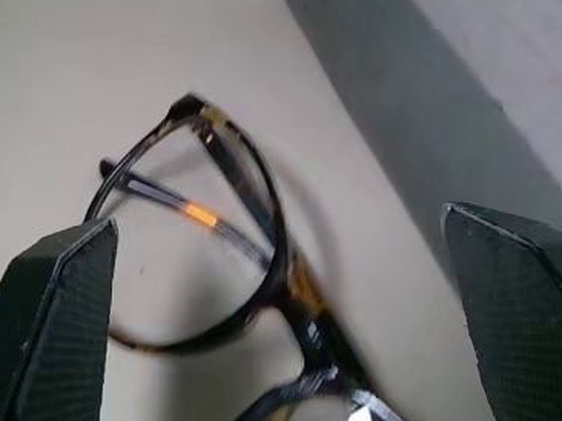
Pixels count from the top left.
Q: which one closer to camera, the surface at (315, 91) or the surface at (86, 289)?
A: surface at (86, 289)
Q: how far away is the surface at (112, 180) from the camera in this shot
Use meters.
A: 0.147
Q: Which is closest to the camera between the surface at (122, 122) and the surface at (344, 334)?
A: surface at (344, 334)
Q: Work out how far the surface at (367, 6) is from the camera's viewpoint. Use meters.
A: 0.140
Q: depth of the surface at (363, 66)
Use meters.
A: 0.147
